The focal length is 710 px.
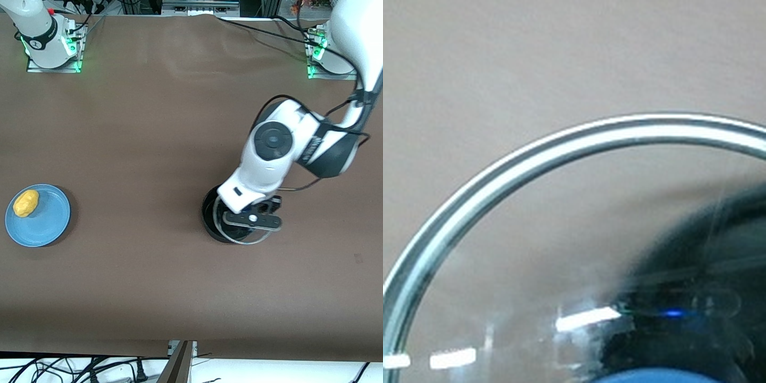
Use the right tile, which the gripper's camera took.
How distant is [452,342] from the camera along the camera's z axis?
0.688ft

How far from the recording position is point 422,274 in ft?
0.621

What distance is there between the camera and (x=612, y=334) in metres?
0.199

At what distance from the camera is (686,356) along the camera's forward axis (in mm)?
198

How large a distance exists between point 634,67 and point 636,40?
1.2 centimetres

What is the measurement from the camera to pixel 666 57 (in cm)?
31.6

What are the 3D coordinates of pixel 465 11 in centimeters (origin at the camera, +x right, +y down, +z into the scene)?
(-4.8, -8.2, 33.3)

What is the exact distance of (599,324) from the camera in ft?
0.655

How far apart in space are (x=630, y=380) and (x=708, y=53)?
20.4 cm

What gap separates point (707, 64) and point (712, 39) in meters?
0.012

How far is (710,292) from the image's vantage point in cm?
19.5

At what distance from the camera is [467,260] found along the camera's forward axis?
11.29 inches

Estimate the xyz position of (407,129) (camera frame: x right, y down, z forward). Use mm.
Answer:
(-74, -28, 340)

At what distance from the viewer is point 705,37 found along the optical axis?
12.30 inches

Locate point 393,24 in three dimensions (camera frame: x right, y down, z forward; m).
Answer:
(-0.081, -0.076, 0.340)
